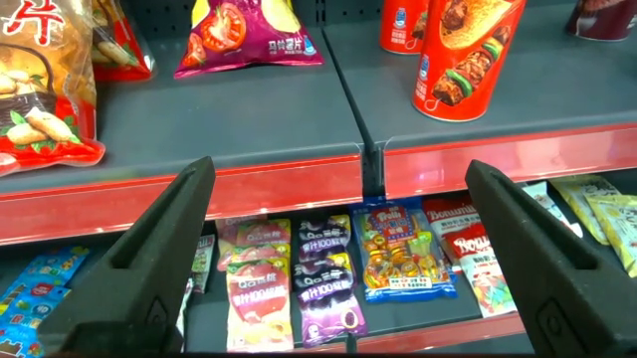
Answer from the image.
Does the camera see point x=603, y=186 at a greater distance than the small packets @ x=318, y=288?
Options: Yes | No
Yes

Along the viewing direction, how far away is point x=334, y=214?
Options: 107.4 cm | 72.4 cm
72.4 cm

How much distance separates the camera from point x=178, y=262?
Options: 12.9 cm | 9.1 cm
9.1 cm

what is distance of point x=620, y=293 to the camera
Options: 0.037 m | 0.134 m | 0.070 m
0.070 m

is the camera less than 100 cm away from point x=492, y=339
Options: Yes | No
Yes

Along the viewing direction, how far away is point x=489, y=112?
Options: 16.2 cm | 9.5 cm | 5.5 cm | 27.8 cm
27.8 cm

